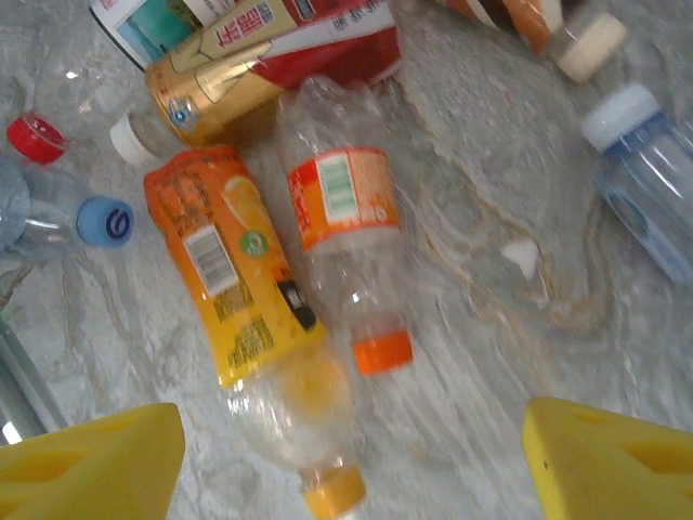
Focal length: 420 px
Q: how far are the fingertips from the blue cap?

Roughly 22.8 cm.

